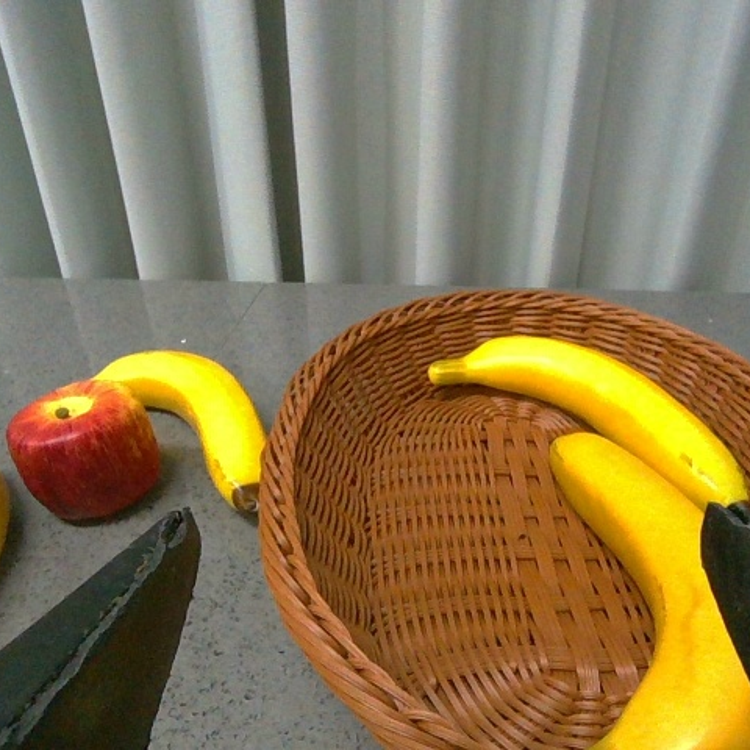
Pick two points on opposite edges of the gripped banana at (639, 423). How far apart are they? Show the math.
True size ~ 16.4 cm
Edge pixels: (476, 349), (740, 470)
Apparent size = sqrt((740 - 476)**2 + (470 - 349)**2) = 290 px
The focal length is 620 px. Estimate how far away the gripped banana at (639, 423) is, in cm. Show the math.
Depth = focal length * true size / apparent size = 620 * 16.4 / 290 = 35.1 cm
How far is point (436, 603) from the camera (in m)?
0.266
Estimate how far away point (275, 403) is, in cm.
42.7
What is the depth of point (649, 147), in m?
0.577
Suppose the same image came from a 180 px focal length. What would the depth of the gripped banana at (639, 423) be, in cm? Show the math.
Depth = focal length * true size / apparent size = 180 * 16.4 / 290 = 10.2 cm
